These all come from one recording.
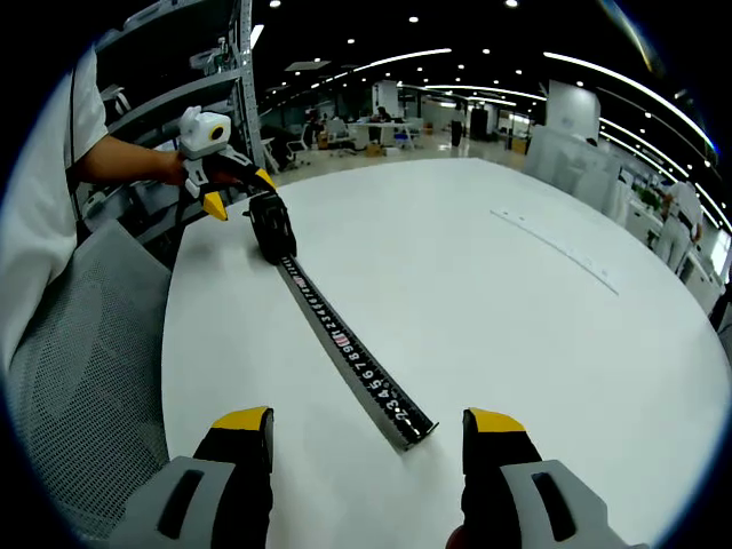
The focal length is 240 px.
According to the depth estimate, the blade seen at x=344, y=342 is 20 cm from the camera.
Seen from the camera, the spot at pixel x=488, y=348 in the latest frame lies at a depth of 19 cm.
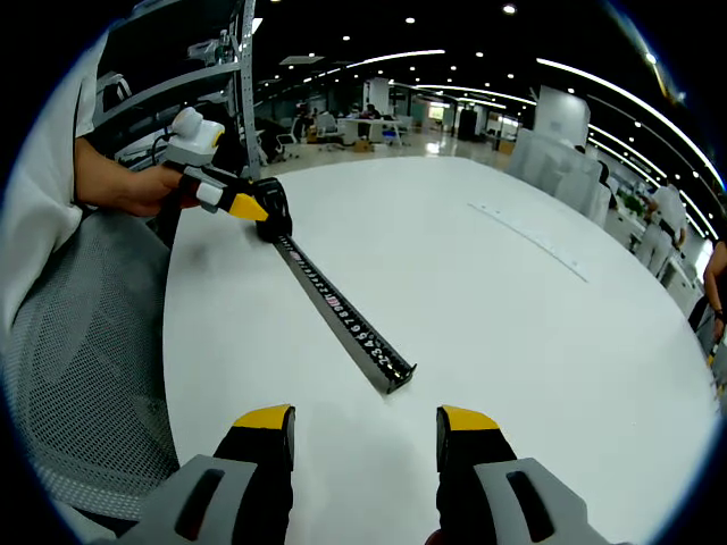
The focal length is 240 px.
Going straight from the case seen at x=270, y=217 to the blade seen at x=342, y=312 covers 19 cm.
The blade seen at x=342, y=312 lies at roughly 22 cm from the camera.
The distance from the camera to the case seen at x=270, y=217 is 31 cm.
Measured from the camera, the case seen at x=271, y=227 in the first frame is 29 cm away.
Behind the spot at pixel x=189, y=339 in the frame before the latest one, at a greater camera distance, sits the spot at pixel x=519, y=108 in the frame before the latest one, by 339 cm.
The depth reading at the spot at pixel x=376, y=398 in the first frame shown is 16 cm.
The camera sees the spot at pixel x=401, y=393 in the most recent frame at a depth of 17 cm.
